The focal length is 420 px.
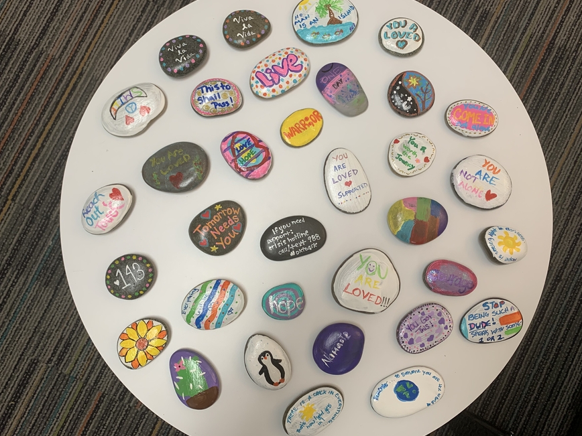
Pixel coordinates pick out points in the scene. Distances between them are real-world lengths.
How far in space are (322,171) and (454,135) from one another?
0.72 feet

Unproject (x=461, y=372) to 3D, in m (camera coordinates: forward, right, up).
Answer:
(0.66, 0.27, -0.24)

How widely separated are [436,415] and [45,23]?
1.30 m

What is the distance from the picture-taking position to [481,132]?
65 cm

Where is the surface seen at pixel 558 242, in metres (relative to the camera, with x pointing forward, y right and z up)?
(1.06, 0.68, -0.06)

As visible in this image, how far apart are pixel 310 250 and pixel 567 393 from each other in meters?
0.86

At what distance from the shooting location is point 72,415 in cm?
105

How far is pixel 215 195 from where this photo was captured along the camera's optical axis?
664mm

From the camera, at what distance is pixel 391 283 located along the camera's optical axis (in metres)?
0.64

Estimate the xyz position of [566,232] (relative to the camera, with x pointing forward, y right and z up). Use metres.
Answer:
(1.07, 0.71, -0.04)

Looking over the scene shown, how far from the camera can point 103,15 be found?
1130mm

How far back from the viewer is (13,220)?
3.56ft

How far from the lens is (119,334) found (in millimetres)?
665

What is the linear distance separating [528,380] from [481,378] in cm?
51

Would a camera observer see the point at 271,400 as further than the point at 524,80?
No

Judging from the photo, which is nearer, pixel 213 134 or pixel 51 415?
pixel 213 134

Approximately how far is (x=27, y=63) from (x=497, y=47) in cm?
124

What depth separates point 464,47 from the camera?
2.22 ft

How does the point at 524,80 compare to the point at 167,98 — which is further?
the point at 524,80

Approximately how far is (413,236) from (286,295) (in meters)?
0.21

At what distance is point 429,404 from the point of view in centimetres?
66
